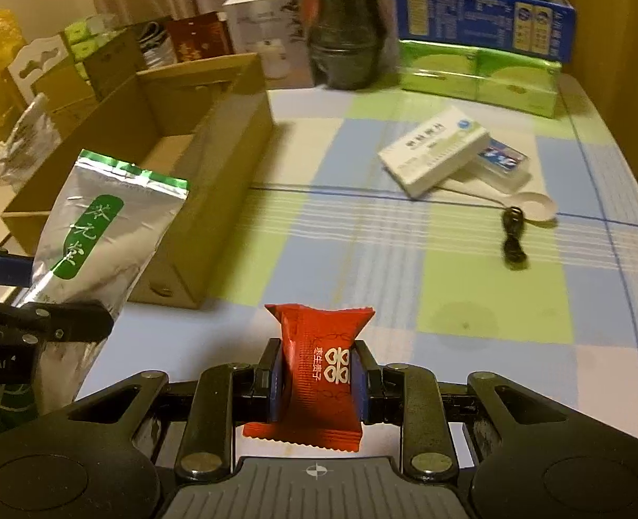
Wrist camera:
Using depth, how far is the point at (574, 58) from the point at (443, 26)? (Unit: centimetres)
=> About 35.9 cm
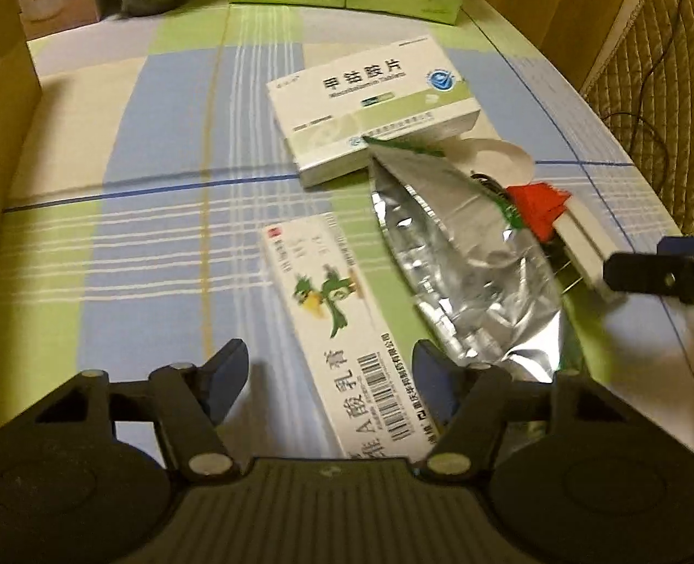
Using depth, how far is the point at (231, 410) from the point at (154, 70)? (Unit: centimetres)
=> About 28.9 cm
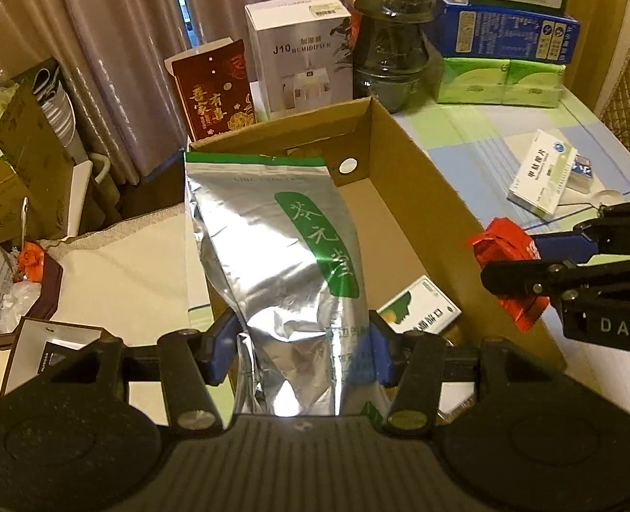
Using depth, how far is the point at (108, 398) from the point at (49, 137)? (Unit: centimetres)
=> About 127.6 cm
